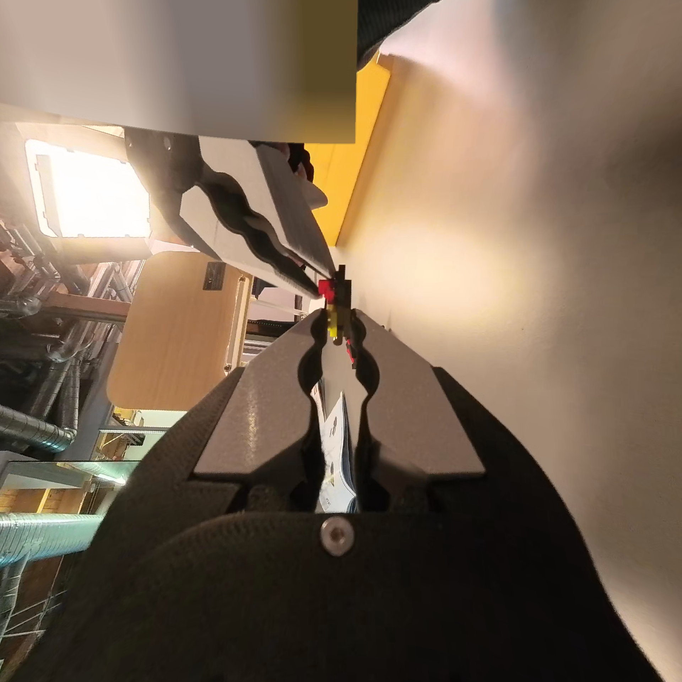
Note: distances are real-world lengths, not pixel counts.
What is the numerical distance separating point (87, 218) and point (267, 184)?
3.071 feet

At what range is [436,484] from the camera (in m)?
0.06

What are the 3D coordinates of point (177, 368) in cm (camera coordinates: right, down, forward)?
(-31.0, 5.1, 54.2)

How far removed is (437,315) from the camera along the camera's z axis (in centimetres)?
22.0

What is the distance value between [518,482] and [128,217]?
3.668 ft

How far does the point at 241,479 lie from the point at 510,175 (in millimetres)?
210

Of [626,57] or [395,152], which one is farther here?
[395,152]

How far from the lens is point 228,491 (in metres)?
0.06

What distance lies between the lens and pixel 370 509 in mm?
278

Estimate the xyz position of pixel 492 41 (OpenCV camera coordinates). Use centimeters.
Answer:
(10.8, -21.2, 20.3)

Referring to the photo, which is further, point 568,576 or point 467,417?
point 467,417

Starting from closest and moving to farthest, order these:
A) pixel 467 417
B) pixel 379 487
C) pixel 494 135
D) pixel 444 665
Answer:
pixel 444 665 → pixel 467 417 → pixel 494 135 → pixel 379 487

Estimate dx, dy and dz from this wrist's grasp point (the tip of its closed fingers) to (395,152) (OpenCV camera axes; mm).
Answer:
(65, -211, 192)

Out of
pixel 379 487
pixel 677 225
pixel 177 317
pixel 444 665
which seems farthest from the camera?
pixel 177 317

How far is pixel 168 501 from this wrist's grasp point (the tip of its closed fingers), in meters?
0.11

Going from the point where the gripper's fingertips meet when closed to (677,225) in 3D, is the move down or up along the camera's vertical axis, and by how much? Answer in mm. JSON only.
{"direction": "up", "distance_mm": 25}

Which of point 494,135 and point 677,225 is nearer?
point 677,225

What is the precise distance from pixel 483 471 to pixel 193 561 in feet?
0.20

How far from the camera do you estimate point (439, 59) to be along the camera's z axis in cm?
27.1

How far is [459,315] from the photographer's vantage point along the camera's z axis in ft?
0.65

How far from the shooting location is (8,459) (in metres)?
2.09

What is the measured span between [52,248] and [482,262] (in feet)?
12.12

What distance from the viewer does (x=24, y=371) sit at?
9.615 ft

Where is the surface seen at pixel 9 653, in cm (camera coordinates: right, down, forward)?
(-390.4, 368.3, 336.9)

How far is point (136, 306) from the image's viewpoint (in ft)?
1.91

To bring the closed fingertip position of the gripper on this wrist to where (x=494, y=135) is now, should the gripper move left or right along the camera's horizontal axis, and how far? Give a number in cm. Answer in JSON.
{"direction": "right", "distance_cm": 10.1}

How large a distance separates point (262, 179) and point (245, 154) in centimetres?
1.4
